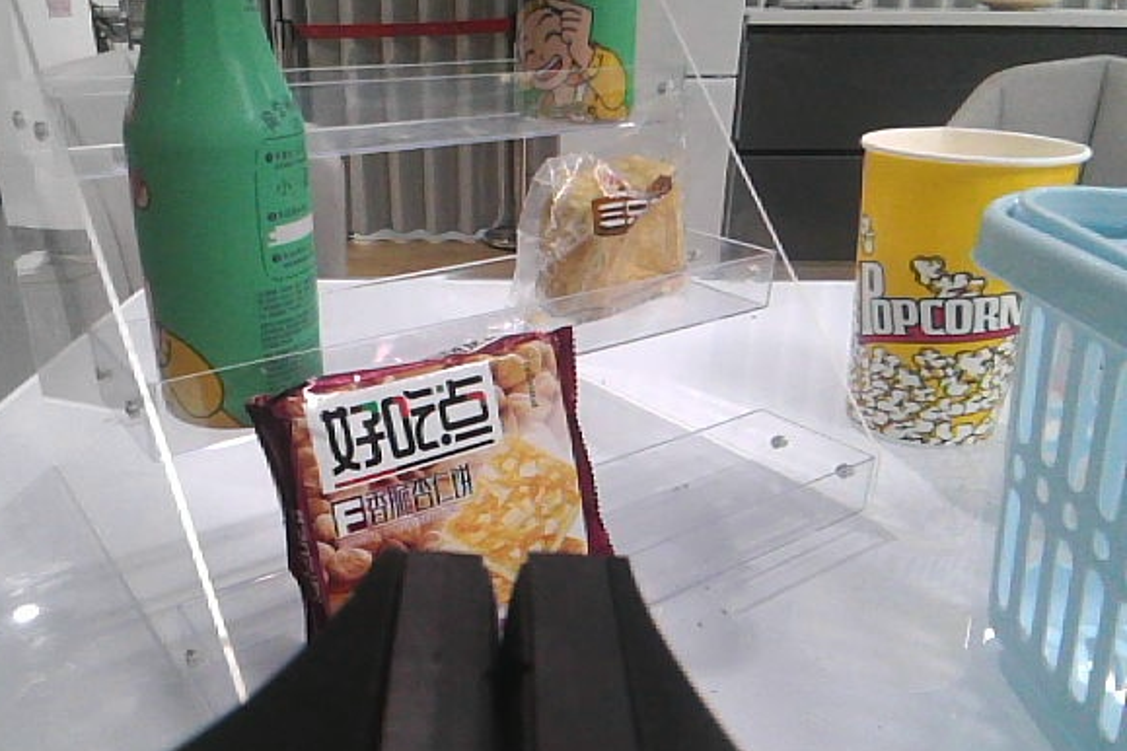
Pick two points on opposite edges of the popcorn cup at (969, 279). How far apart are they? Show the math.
Real size ≈ 19.3 cm
Opposite edges: (962, 441), (977, 129)
Apparent size = √((977 − 962)² + (441 − 129)²) = 312 px
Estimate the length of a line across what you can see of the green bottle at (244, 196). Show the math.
Real size ≈ 6.4 cm
Opposite edges: (135, 211), (310, 187)
Apparent size = √((310 − 135)² + (211 − 187)²) = 177 px
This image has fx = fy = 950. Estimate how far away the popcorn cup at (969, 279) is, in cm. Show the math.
Depth = focal length × real size ÷ apparent size = 950 × 19.3 ÷ 312 = 58.8 cm
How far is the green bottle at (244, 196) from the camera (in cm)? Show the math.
Depth = focal length × real size ÷ apparent size = 950 × 6.4 ÷ 177 = 34.4 cm
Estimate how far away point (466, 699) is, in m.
0.087
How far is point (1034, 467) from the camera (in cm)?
35.7
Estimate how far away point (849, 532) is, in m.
0.501
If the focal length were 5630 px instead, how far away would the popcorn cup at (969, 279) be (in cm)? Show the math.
Depth = focal length × real size ÷ apparent size = 5630 × 19.3 ÷ 312 = 348.3 cm
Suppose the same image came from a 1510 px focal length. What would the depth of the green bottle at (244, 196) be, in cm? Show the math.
Depth = focal length × real size ÷ apparent size = 1510 × 6.4 ÷ 177 = 54.6 cm
